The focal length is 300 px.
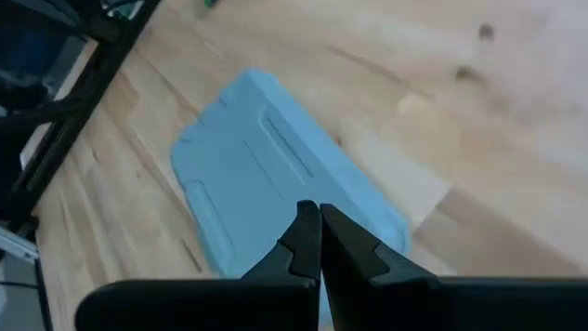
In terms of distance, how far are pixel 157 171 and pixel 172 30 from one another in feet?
0.72

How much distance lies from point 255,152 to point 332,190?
76 mm

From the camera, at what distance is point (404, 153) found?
220mm

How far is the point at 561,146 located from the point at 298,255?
19.0 centimetres

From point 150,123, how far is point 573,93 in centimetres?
42.9

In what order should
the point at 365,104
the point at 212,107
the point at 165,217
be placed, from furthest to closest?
the point at 165,217, the point at 212,107, the point at 365,104

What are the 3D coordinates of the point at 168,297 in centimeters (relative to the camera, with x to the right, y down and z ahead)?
(-1.4, 1.5, 3.3)

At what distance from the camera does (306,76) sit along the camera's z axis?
0.945 feet

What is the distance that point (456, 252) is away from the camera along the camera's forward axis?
0.19 m

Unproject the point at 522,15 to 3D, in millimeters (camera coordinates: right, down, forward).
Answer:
(155, -101, 203)

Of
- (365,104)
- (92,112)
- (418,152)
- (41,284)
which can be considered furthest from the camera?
(92,112)

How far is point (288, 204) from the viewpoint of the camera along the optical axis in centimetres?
21.4

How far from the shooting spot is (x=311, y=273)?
2.36 inches

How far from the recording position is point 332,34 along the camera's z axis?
285 millimetres

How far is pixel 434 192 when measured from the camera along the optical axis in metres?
0.20

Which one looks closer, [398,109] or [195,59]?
[398,109]

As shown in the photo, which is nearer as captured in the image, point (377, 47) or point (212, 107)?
point (377, 47)

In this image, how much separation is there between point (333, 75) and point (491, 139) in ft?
0.45

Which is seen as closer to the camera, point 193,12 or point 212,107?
point 212,107

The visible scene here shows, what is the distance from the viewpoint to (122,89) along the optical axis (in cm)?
47.9

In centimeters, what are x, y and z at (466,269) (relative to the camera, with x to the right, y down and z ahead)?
(10.5, 6.3, 18.1)

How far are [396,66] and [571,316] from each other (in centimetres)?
23.4

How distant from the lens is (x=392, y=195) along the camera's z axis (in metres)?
0.22
